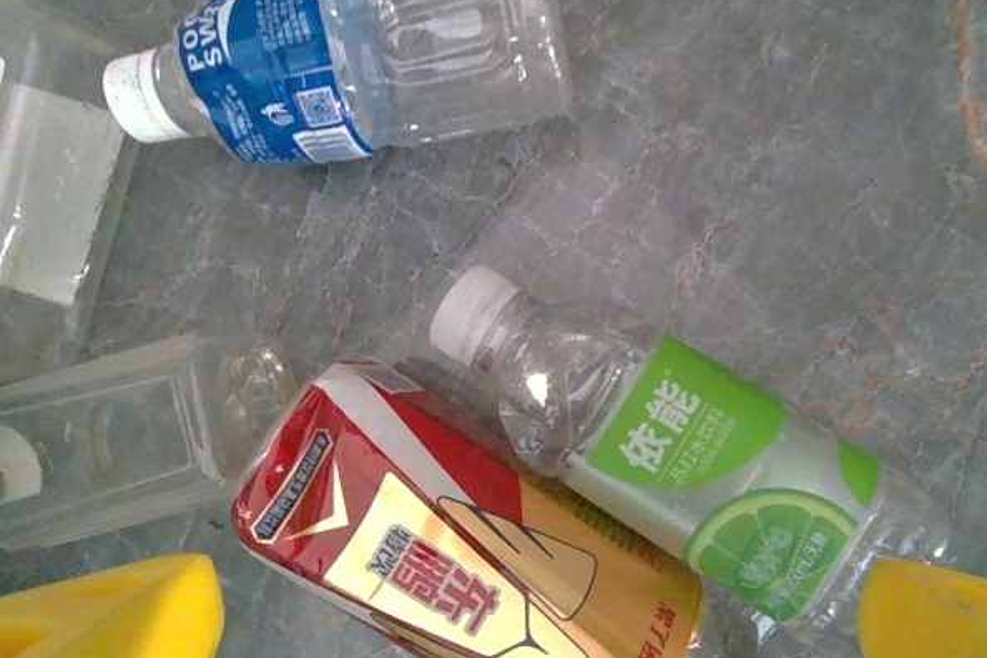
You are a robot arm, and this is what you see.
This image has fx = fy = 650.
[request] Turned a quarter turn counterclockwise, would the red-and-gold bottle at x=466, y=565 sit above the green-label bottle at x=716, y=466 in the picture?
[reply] No
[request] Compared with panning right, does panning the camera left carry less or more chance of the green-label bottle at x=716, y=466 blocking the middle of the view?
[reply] Less
